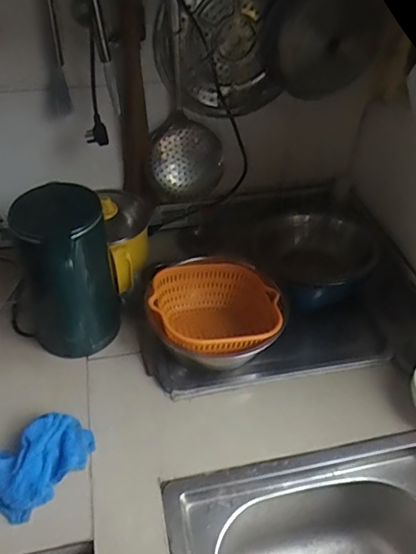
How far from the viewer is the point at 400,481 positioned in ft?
2.24

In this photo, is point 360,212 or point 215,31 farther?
point 360,212

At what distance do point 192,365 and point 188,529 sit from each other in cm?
24.2

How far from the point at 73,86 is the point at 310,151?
1.563 ft

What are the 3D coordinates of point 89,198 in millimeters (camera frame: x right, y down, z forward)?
(-163, -107, 654)

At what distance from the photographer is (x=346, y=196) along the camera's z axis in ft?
3.46

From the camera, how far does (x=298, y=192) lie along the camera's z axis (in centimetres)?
103.0

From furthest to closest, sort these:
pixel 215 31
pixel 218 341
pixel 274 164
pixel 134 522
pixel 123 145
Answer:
1. pixel 274 164
2. pixel 123 145
3. pixel 215 31
4. pixel 218 341
5. pixel 134 522

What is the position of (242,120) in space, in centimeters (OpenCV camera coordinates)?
(6.2, -28.1, 85.5)

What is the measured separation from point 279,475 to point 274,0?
71.3 centimetres

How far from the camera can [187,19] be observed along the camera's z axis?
2.459 feet

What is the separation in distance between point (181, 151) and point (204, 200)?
9.9cm

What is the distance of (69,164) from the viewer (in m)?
0.85

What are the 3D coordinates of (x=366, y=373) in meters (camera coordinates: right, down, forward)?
(0.251, 0.152, 0.779)

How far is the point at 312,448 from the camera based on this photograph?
0.71 meters

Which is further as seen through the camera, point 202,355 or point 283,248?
point 283,248

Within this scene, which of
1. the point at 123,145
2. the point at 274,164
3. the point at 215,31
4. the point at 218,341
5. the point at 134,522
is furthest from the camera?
the point at 274,164

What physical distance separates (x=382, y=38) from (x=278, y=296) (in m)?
0.45

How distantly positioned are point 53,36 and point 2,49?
7.8cm

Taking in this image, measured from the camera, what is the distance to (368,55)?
802mm

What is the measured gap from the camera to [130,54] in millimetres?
747

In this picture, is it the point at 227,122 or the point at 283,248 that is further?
the point at 283,248

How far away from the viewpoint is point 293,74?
82.4 cm
